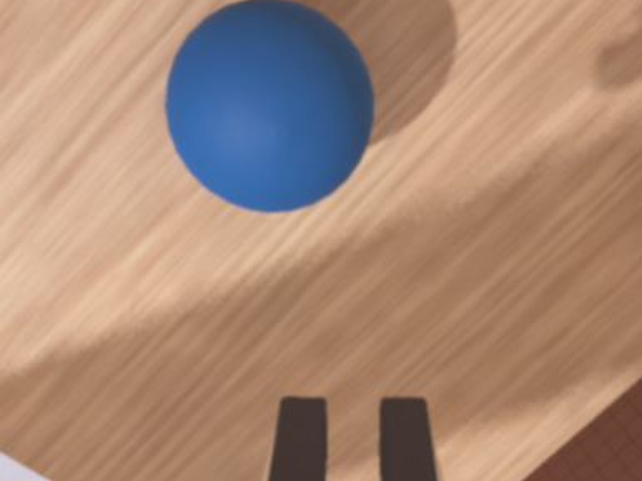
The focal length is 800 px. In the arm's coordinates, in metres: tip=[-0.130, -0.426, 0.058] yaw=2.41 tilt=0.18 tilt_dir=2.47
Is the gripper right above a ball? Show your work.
Ball: at (270, 105)
Going straight down, the gripper lands at: (278, 192)
Offset right in the picture ≈ -0.007 m
Offset up in the picture ≈ 0.044 m
Picture right, in the arm's axes = (cos(yaw), sin(yaw)) = (cos(2.41), sin(2.41)) = (-0.744, 0.668)
Picture up, in the arm's axes = (-sin(yaw), cos(yaw)) = (-0.668, -0.744)
Move = offset right * picture right + offset up * picture up = -0.007 * (-0.744, 0.668) + 0.044 * (-0.668, -0.744) = (-0.024, -0.037) m
Goal = tip + move = (-0.130, -0.426) + (-0.024, -0.037) = (-0.154, -0.463) m
Length of the move = sqrt((-0.024)^2 + (-0.037)^2) = 0.044 m
Lined up (within 0.02 m)? 0.044 >= 0.02, so no
